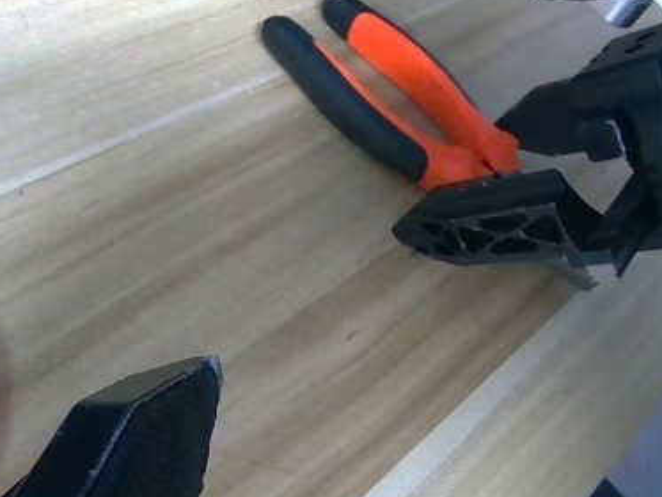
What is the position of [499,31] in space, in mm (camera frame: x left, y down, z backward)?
(-81, -103, -338)

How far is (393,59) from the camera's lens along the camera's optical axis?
28.6 cm

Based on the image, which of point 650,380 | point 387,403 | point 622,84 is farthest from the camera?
point 650,380

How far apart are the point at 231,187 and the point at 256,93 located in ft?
0.14

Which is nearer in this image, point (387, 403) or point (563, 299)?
point (387, 403)

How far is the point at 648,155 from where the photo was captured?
18.7 centimetres

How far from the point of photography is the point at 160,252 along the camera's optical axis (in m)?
0.22

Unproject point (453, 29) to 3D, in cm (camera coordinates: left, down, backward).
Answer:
(-5.7, -10.0, -32.6)

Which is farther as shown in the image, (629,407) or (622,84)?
(629,407)

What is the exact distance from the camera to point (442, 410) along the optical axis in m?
0.23

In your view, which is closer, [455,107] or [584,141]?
[584,141]

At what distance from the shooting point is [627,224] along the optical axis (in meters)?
0.19

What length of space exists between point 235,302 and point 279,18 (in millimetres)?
116

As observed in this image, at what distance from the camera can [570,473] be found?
234mm

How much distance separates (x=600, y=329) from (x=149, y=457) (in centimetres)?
23.0

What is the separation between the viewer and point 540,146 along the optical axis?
0.832ft

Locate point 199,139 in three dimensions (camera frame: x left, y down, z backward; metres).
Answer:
(0.044, -0.037, -0.250)

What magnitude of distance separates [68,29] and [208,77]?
4.8 cm

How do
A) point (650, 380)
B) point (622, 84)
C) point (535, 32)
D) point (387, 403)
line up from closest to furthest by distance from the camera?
point (622, 84) → point (387, 403) → point (650, 380) → point (535, 32)

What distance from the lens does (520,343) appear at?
25.1 centimetres

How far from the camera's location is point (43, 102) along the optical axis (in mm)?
237

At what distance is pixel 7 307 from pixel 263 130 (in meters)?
0.11

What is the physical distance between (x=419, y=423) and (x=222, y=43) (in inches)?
6.25
